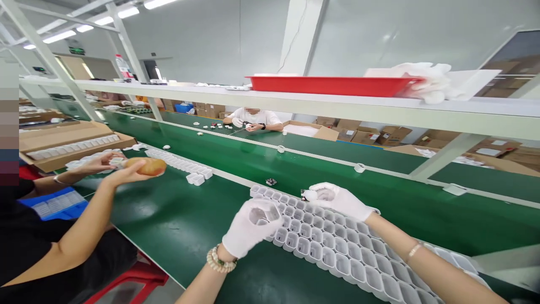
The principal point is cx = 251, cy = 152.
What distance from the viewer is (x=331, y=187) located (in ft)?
1.077

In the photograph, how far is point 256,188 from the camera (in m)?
0.511

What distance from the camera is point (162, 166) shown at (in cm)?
42.3

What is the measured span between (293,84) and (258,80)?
8.8 centimetres

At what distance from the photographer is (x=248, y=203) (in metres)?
0.267

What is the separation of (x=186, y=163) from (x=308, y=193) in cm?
55.9

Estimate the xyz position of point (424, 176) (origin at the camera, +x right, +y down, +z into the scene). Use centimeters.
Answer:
(83.2, 15.1, 64.7)

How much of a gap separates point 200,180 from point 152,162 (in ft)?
0.731

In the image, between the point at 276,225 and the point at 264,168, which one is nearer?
the point at 276,225

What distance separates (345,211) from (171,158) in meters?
0.756

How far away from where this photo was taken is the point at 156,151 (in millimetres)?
754

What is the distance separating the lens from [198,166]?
2.086ft

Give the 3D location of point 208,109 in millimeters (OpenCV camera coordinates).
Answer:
(-1544, -1995, 4703)

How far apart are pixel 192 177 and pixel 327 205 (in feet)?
1.619

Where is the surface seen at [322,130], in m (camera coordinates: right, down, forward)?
(0.695, -0.300, 1.337)

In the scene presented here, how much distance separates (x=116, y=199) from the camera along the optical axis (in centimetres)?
48.3

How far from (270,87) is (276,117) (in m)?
1.015

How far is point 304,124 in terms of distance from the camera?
1592mm

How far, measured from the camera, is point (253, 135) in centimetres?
118.4
